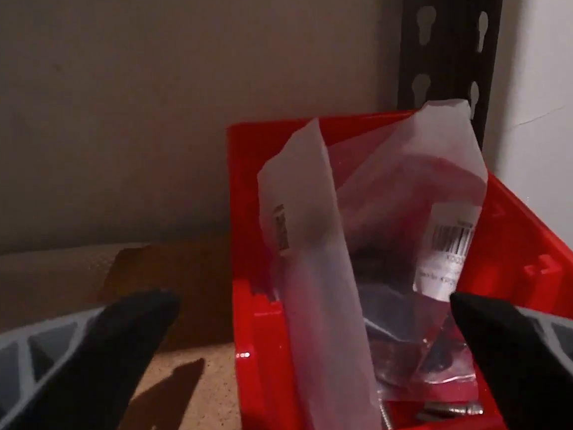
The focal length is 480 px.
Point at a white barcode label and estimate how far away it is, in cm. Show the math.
Position in the image: (449, 232)
Edge pixels: (429, 297), (458, 202)
Span in the image = √((458 − 429)² + (297 − 202)²) = 99 px
True span ≈ 3.2 cm
Distance = focal length × true span ÷ span in the image = 480 × 3.2 ÷ 99 = 15.5 cm
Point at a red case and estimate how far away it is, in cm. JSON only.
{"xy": [516, 263], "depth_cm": 16.3}
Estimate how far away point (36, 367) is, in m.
0.076
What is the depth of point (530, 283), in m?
0.147
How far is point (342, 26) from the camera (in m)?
0.265
